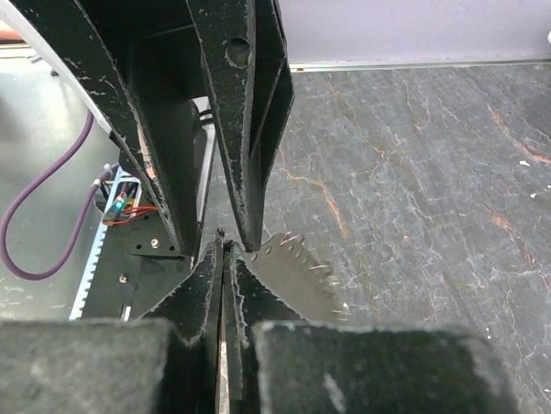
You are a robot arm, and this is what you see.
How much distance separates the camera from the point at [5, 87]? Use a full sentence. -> The camera is separated from the point at [5, 87] by 623 mm.
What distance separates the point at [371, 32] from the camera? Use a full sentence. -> The distance from the camera to the point at [371, 32] is 659 mm.
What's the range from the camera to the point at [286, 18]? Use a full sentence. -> In camera coordinates, the point at [286, 18] has a depth of 637 mm.
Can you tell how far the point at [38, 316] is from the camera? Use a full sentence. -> The camera sees the point at [38, 316] at a depth of 404 mm.
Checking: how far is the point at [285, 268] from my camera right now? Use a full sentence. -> The point at [285, 268] appears at a camera distance of 432 mm.
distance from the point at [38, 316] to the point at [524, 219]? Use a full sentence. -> In the real scene, the point at [38, 316] and the point at [524, 219] are separated by 543 mm, point to point.
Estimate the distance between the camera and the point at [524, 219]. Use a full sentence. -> Looking through the camera, the point at [524, 219] is about 466 mm away.
